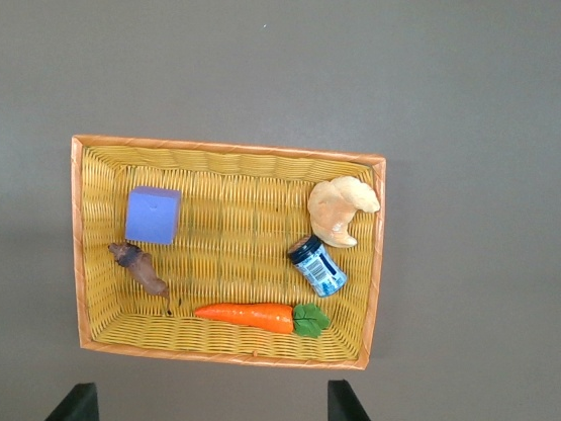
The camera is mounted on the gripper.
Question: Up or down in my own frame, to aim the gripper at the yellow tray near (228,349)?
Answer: Go down.

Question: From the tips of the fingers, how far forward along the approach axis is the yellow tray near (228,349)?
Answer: It's 361 millimeters.

